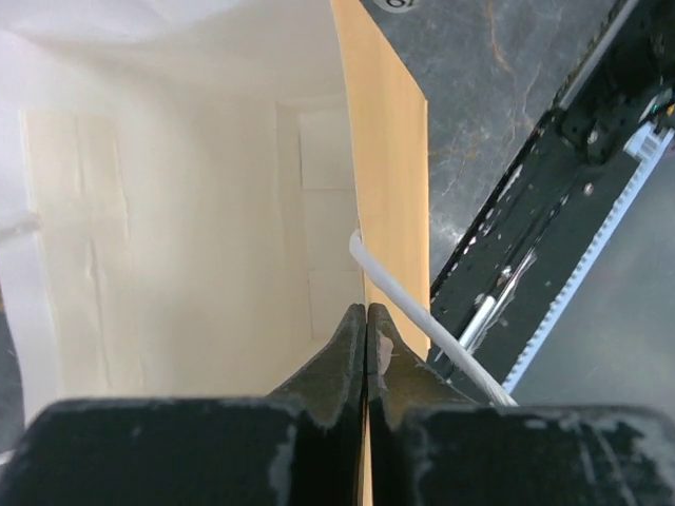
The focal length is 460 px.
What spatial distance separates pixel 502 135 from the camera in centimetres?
46.5

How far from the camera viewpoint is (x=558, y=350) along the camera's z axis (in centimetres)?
47.1

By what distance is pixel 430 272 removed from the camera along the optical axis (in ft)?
1.515

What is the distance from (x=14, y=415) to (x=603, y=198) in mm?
620

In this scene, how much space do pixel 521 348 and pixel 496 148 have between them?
0.697ft

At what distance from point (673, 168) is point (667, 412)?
0.903 feet

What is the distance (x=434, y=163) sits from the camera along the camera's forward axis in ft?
1.513

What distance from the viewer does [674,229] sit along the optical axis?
1.571ft

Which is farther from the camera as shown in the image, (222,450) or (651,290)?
(651,290)

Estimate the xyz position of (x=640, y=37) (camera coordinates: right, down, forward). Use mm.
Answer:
(295, -210, 418)

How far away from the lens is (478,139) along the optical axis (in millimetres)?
463

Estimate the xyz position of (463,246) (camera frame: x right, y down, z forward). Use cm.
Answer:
(13.1, -0.7, 46.4)

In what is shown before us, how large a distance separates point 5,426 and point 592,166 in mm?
630

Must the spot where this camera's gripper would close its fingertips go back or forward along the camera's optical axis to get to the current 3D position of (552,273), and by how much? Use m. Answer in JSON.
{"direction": "forward", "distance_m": 0.319}

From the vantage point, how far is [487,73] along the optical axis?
1.519 feet

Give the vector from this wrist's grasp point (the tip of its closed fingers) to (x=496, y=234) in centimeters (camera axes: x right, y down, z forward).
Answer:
(15.6, -3.8, 31.6)

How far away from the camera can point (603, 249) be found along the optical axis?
0.473 m

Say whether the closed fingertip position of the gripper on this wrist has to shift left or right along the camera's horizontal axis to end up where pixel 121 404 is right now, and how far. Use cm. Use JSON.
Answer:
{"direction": "left", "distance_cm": 2.6}

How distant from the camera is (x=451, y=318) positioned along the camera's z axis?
464mm

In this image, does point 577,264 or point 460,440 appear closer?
point 460,440

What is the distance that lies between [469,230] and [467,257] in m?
0.029

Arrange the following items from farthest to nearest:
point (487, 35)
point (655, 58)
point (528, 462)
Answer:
point (487, 35), point (655, 58), point (528, 462)

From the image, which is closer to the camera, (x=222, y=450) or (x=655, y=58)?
(x=222, y=450)

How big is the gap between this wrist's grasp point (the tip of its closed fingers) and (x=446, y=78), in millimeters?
383

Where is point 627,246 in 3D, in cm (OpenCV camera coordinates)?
(31.8, -0.8, 47.5)

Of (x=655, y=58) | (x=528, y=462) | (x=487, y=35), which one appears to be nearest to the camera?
(x=528, y=462)

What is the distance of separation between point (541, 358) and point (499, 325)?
61mm
